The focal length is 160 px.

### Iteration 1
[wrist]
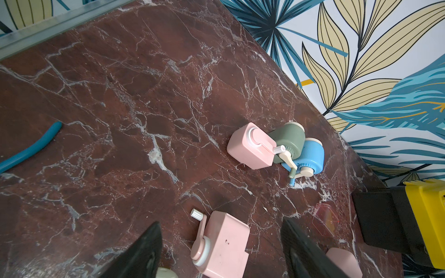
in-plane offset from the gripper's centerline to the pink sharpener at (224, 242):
Right: 0.3cm; down: 13.6cm.

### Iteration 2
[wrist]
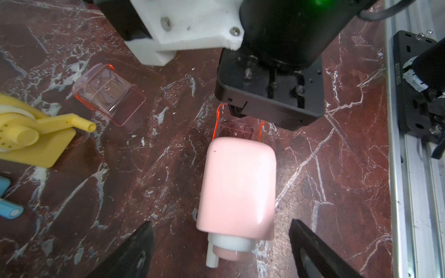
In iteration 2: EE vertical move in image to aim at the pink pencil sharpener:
Up.
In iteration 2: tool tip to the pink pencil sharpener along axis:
1.9cm.
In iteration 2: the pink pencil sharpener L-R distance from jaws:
Right: 1.1cm.
